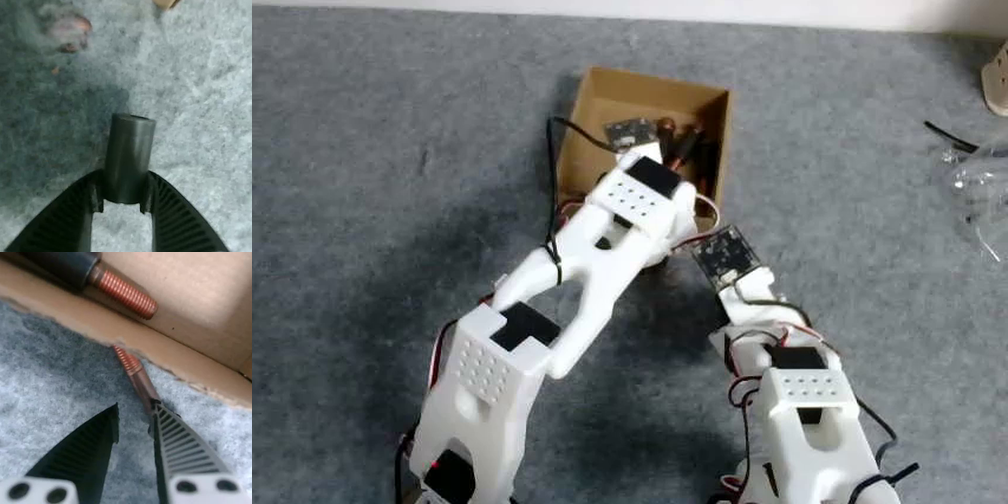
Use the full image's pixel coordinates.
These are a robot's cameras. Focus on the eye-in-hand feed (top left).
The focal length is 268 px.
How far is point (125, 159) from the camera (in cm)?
11.2
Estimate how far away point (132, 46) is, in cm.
14.2
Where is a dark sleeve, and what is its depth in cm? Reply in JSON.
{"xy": [129, 151], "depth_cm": 11.1}
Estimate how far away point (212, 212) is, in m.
0.149
